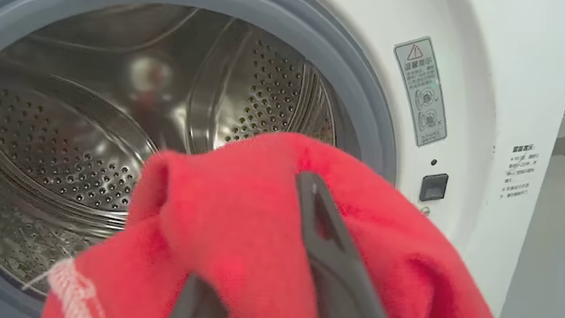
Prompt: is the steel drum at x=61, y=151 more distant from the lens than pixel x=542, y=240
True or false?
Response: false

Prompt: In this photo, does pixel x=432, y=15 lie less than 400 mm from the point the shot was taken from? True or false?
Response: true

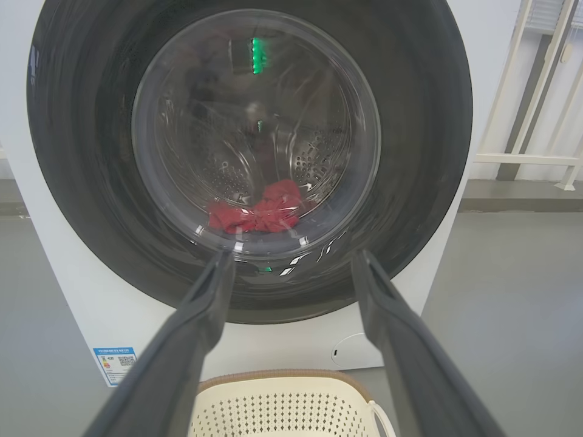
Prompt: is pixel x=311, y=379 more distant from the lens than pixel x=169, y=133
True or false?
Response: true

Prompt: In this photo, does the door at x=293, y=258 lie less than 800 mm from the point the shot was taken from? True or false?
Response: true

